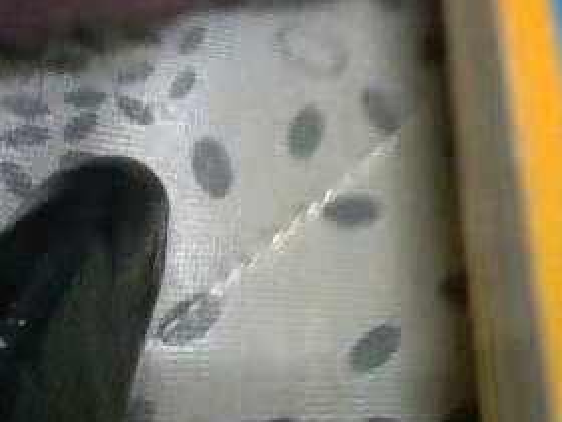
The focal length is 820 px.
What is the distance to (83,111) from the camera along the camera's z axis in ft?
0.362

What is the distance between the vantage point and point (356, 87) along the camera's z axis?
0.124 meters

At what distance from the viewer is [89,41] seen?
11.1 cm

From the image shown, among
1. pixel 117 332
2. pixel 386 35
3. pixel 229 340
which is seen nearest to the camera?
pixel 117 332

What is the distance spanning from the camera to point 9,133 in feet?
0.349

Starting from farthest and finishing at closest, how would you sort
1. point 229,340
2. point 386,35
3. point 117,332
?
point 386,35 > point 229,340 > point 117,332

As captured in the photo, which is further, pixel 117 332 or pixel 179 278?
pixel 179 278

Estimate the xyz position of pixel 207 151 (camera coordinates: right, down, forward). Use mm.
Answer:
(-10, -8, 114)

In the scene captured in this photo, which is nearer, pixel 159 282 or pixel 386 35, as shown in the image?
pixel 159 282

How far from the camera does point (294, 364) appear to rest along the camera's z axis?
10.8 centimetres

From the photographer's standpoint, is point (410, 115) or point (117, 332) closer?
point (117, 332)

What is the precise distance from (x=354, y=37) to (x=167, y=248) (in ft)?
0.146

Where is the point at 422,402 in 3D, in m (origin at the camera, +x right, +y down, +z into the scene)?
(0.020, 0.026, 0.113)

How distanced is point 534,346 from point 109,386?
44 mm

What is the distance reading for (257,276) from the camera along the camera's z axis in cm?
11.1

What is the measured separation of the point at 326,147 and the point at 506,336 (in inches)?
1.66

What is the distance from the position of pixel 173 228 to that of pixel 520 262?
0.151ft

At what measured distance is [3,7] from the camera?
8.9 centimetres

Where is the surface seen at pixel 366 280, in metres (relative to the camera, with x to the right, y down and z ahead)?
(0.012, 0.010, 0.116)

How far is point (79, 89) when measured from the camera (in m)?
0.110

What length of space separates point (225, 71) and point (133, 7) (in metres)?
0.017

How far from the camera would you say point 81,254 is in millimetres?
77
